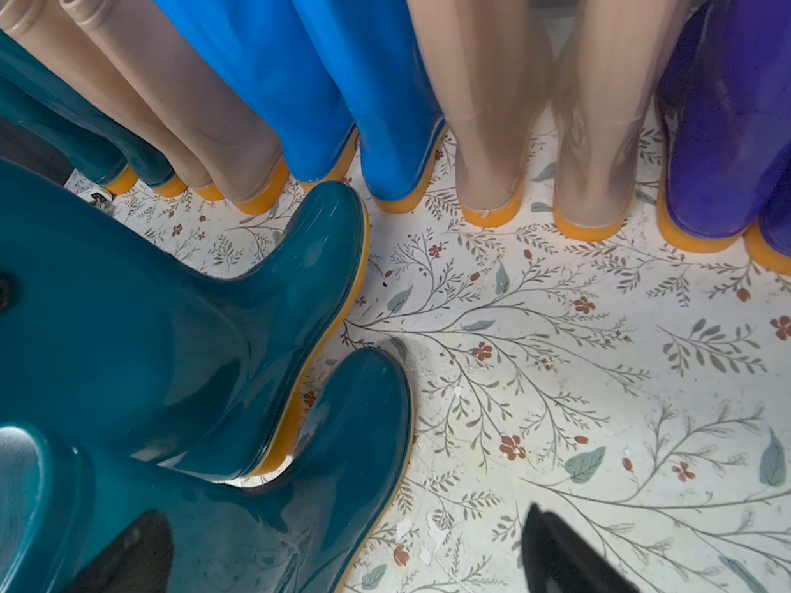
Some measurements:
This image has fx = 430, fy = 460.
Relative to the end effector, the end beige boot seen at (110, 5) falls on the left.
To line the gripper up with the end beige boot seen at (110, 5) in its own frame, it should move 173 millimetres left and 121 millimetres up.
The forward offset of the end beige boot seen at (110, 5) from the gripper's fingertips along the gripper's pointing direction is 291 millimetres.
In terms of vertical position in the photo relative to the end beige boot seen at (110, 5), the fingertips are further down.
